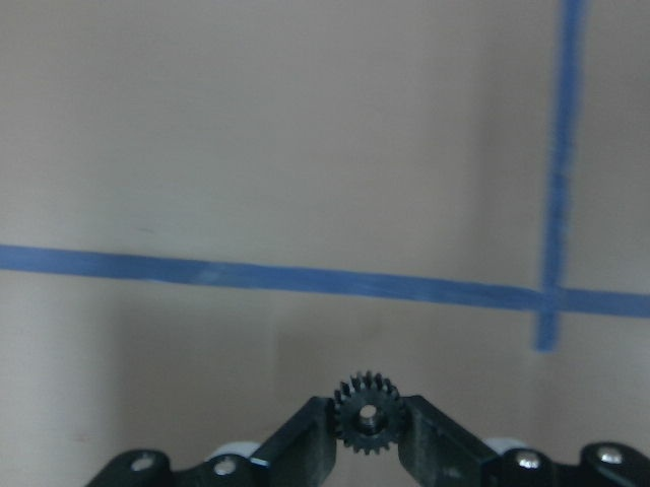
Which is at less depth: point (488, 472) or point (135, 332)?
I'd say point (488, 472).

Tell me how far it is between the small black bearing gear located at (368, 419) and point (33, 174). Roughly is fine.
Best guess: 6 inches.

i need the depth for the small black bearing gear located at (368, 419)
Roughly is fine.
5 inches from the camera.

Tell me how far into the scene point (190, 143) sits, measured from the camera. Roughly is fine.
Point (190, 143) sits about 7 inches away.

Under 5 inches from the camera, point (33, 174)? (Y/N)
N

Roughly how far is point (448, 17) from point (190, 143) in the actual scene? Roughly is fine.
Roughly 4 inches.

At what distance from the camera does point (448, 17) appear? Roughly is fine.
It's about 7 inches away.

